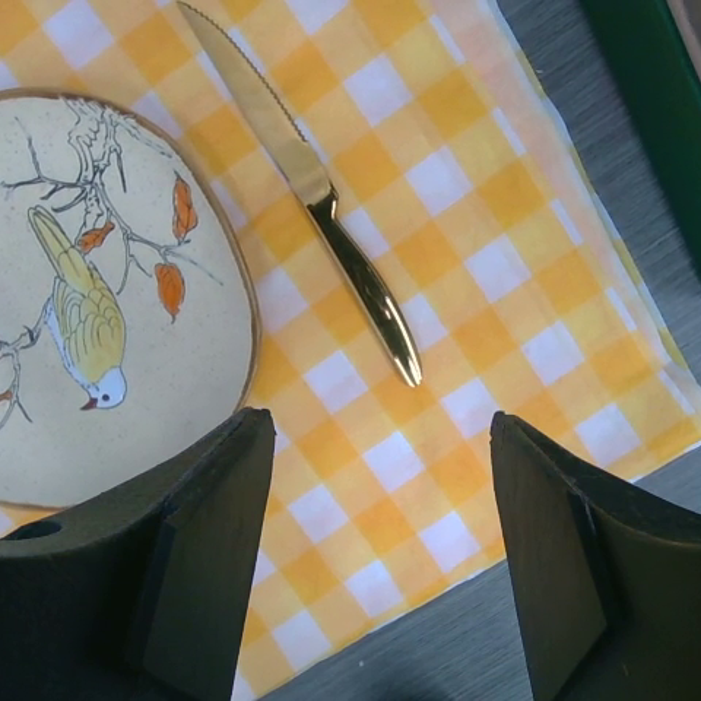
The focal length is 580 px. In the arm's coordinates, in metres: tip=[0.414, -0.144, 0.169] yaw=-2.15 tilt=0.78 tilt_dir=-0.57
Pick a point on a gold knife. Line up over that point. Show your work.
Gold knife: pixel (263, 108)
Spot straight below the gripper: (385, 361)
Error right in the picture ≈ -0.059 m
Error up in the picture ≈ 0.124 m
Picture right, in the arm's axes = (cos(yaw), sin(yaw)) = (cos(-2.15), sin(-2.15)) = (-0.547, -0.837)
Picture up, in the arm's axes = (-sin(yaw), cos(yaw)) = (0.837, -0.547)
Move = error right × picture right + error up × picture up = -0.059 × (-0.547, -0.837) + 0.124 × (0.837, -0.547) = (0.136, -0.018) m
Goal = tip + move = (0.414, -0.144) + (0.136, -0.018) = (0.550, -0.162) m
Length of the move = √(0.136² + (-0.018)²) = 0.137 m
Lined up before moving (within 0.02 m)? 0.137 ≥ 0.02, so no
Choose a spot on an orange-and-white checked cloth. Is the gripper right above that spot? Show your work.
Orange-and-white checked cloth: pixel (470, 205)
Spot straight below the gripper: (385, 361)
Error right in the picture ≈ 0.042 m
Error up in the picture ≈ 0.078 m
Picture right, in the arm's axes = (cos(yaw), sin(yaw)) = (cos(-2.15), sin(-2.15)) = (-0.547, -0.837)
Picture up, in the arm's axes = (-sin(yaw), cos(yaw)) = (0.837, -0.547)
Move = error right × picture right + error up × picture up = 0.042 × (-0.547, -0.837) + 0.078 × (0.837, -0.547) = (0.042, -0.078) m
Goal = tip + move = (0.414, -0.144) + (0.042, -0.078) = (0.456, -0.222) m
Length of the move = √(0.042² + (-0.078)²) = 0.089 m
Lined up (within 0.02 m)? 0.089 ≥ 0.02, so no
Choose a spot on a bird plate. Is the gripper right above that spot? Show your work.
Bird plate: pixel (91, 313)
Spot straight below the gripper: (385, 361)
Error right in the picture ≈ -0.146 m
Error up in the picture ≈ 0.024 m
Picture right, in the arm's axes = (cos(yaw), sin(yaw)) = (cos(-2.15), sin(-2.15)) = (-0.547, -0.837)
Picture up, in the arm's axes = (-sin(yaw), cos(yaw)) = (0.837, -0.547)
Move = error right × picture right + error up × picture up = -0.146 × (-0.547, -0.837) + 0.024 × (0.837, -0.547) = (0.100, 0.109) m
Goal = tip + move = (0.414, -0.144) + (0.100, 0.109) = (0.514, -0.035) m
Length of the move = √(0.100² + 0.109²) = 0.148 m
Lined up (within 0.02 m)? 0.148 ≥ 0.02, so no
